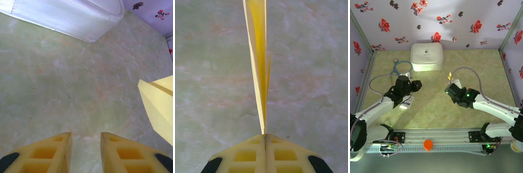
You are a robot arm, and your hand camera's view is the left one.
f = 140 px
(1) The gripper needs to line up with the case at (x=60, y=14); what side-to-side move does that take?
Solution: left by 48 mm
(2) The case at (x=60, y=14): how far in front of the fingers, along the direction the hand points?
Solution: 206 mm
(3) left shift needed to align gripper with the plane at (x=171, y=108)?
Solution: nope
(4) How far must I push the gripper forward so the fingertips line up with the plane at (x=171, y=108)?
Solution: 123 mm
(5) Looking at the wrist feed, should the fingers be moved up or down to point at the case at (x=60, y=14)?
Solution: up
